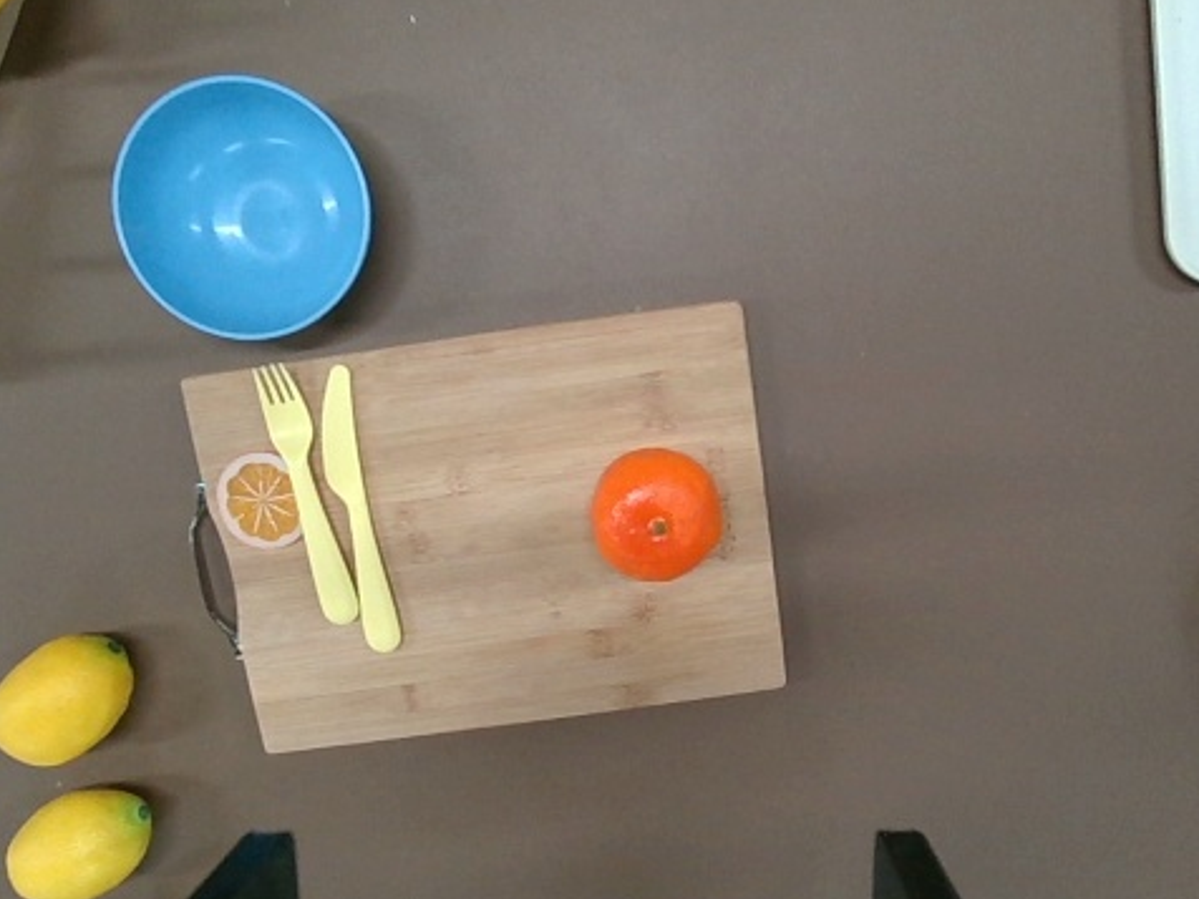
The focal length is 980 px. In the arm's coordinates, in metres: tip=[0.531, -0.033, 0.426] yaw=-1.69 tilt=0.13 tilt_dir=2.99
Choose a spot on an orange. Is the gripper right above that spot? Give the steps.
Orange: at (656, 499)
Where the gripper would land: (634, 437)
Error right in the image ~ 0.012 m
Error up in the image ~ -0.024 m
Image right, in the arm's axes = (cos(yaw), sin(yaw)) = (cos(-1.69), sin(-1.69)) = (-0.119, -0.993)
Image up, in the arm's axes = (-sin(yaw), cos(yaw)) = (0.993, -0.119)
Move = error right * image right + error up * image up = 0.012 * (-0.119, -0.993) + (-0.024) * (0.993, -0.119) = (-0.025, -0.009) m
Target = tip + move = (0.531, -0.033) + (-0.025, -0.009) = (0.506, -0.042) m
Length of the move = sqrt((-0.025)**2 + (-0.009)**2) = 0.027 m
Lined up (within 0.02 m)? 0.027 >= 0.02, so no
